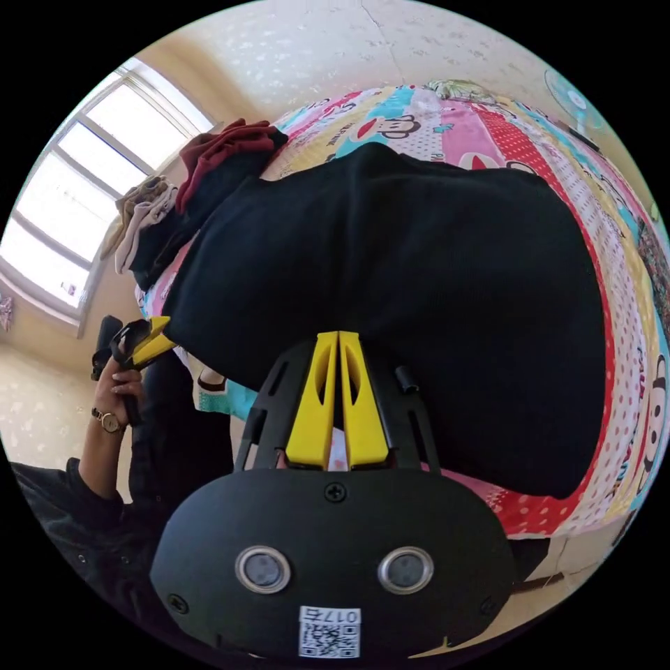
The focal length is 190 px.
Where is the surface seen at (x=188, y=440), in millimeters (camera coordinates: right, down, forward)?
(-248, 169, 255)

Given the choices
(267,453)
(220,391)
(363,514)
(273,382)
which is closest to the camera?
(363,514)

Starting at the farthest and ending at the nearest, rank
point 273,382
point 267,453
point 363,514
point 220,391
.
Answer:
point 220,391 → point 273,382 → point 267,453 → point 363,514

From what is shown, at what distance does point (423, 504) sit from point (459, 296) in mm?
118

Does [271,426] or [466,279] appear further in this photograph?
[466,279]

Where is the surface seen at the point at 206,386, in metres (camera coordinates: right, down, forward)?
(-0.144, 0.051, 0.192)

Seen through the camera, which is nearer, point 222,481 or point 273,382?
point 222,481

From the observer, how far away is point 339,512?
0.039 m

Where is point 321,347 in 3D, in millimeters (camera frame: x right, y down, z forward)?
(-6, 3, 107)

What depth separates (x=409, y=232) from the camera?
0.431ft

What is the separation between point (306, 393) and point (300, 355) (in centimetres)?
2.5

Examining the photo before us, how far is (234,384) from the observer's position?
18.3 cm

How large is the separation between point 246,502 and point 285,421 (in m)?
0.034

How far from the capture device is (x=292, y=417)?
7.1 cm

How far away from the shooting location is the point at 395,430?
65mm

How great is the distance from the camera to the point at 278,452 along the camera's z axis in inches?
2.34

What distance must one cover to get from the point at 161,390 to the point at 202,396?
186mm

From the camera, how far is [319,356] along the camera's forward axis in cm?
10.0

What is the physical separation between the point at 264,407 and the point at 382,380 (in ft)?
0.174

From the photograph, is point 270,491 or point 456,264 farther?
point 456,264

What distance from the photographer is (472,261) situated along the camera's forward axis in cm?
10.7

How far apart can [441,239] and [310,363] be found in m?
0.128

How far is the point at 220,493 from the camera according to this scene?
4.0 centimetres
